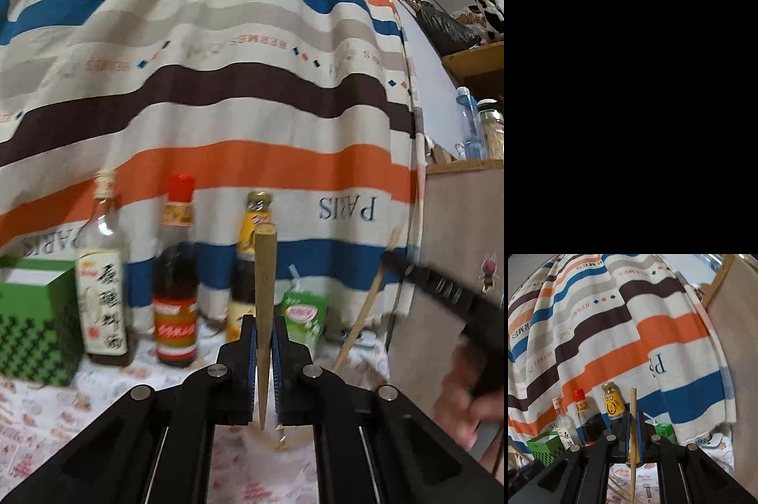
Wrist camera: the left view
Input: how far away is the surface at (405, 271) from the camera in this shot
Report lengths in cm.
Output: 17.4cm
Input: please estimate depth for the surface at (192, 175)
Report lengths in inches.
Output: 13.0in
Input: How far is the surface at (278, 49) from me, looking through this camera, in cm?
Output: 28.4cm
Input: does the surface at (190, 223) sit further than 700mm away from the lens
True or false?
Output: false
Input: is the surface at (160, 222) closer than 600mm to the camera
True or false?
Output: true
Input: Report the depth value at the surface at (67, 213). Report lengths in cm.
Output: 30.3cm
